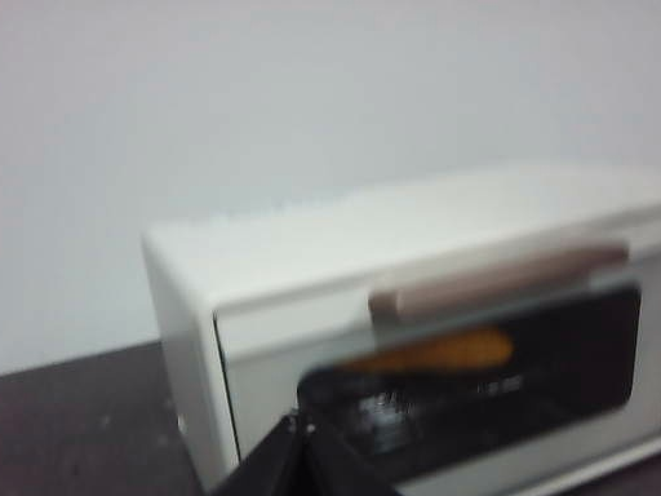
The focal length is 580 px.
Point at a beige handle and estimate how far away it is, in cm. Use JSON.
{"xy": [404, 304], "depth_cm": 25.9}
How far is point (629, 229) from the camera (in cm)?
32.8
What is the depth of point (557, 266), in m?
0.283
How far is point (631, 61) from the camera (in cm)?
90.9
